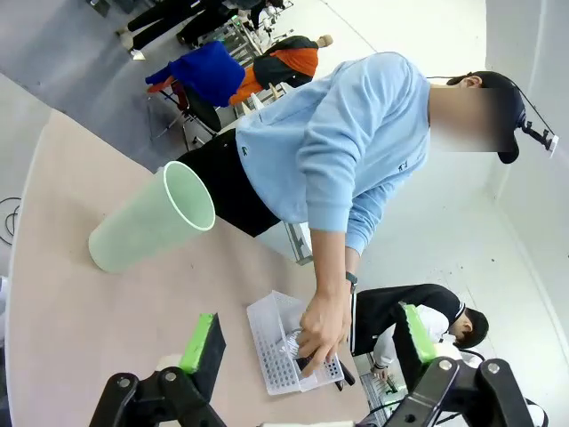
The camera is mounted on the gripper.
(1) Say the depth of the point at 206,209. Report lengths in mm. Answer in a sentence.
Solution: The photo places the point at 206,209 at a depth of 382 mm.
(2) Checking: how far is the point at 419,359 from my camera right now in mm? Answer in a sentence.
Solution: From where the picture was taken, the point at 419,359 is about 106 mm away.
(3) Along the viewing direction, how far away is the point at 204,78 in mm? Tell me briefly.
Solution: The depth of the point at 204,78 is 2256 mm.
